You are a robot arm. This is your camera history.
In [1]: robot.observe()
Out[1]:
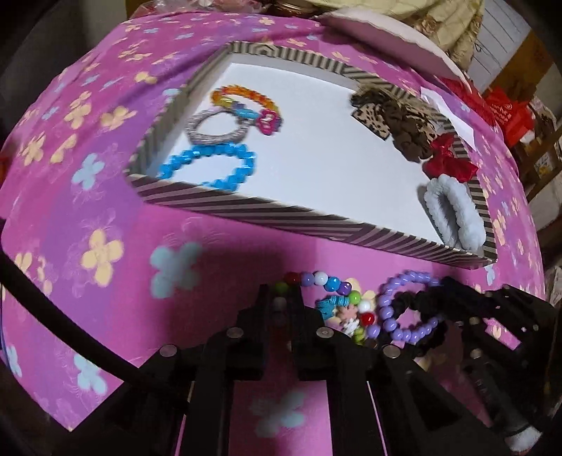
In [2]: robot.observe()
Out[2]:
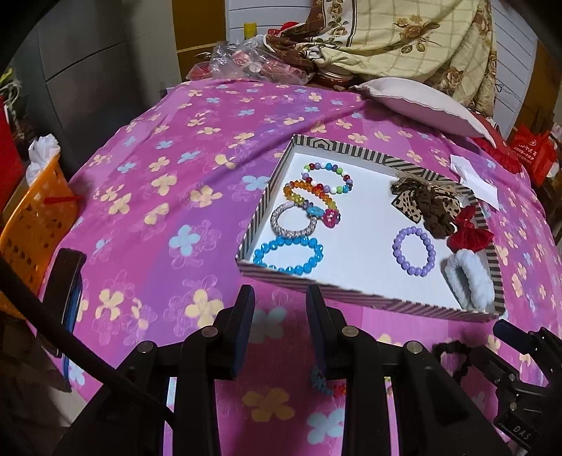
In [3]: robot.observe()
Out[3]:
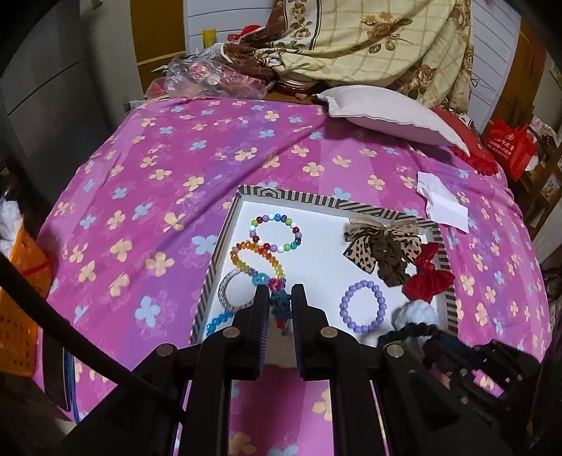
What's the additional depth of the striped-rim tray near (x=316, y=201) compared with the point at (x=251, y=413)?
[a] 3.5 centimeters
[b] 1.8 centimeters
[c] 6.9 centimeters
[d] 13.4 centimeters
[d] 13.4 centimeters
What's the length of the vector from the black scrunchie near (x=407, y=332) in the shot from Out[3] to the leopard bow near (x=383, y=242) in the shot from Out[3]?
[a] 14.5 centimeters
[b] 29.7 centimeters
[a] 14.5 centimeters
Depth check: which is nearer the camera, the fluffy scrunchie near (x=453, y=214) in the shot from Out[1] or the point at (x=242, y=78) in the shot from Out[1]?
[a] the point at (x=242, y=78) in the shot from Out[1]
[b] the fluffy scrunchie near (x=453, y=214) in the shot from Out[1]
[b] the fluffy scrunchie near (x=453, y=214) in the shot from Out[1]
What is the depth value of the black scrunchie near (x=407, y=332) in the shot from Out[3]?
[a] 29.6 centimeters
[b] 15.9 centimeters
[b] 15.9 centimeters
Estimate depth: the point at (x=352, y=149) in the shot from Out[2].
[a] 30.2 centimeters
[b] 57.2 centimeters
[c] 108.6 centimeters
[a] 30.2 centimeters
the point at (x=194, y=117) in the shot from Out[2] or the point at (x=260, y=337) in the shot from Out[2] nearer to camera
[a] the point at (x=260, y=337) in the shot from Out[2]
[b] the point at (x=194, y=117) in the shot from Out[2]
[a] the point at (x=260, y=337) in the shot from Out[2]
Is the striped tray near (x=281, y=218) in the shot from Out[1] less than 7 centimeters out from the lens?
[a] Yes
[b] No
[b] No
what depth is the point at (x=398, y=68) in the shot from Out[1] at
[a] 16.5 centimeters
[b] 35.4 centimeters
[b] 35.4 centimeters
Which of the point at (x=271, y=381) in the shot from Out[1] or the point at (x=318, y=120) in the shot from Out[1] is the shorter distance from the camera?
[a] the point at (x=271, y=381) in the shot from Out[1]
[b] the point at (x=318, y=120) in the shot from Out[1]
[a] the point at (x=271, y=381) in the shot from Out[1]
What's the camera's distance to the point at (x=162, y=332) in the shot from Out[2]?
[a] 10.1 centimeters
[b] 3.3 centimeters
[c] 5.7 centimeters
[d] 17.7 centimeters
[d] 17.7 centimeters
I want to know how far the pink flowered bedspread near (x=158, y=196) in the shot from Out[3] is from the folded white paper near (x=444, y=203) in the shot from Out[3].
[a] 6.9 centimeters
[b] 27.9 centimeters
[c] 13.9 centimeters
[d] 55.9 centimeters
[d] 55.9 centimeters
